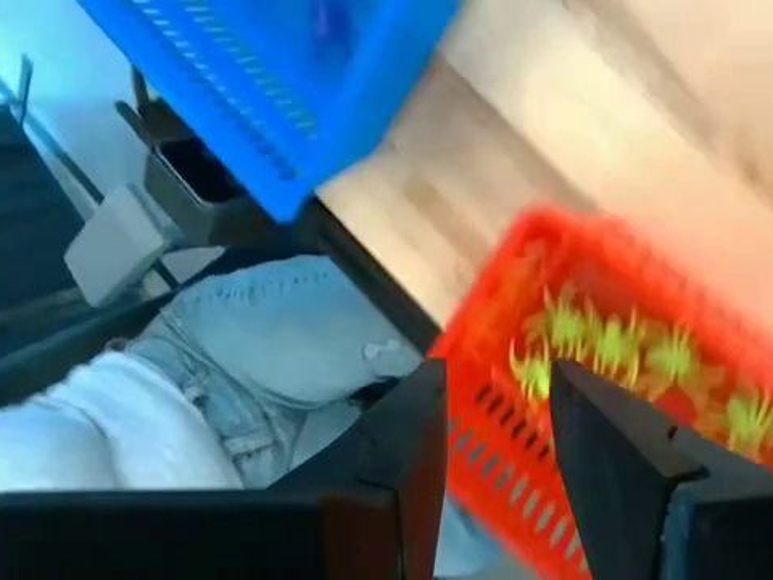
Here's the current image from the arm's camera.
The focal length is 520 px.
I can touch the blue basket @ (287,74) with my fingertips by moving 8.8 centimetres left, 6.4 centimetres up and 16.1 centimetres forward.
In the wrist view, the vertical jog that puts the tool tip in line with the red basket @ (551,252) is 0.8 centimetres up.
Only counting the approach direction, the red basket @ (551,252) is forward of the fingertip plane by 6.7 centimetres.
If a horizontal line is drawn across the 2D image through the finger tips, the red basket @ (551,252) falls above it.
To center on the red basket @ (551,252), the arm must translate right.
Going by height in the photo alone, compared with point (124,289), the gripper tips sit lower.
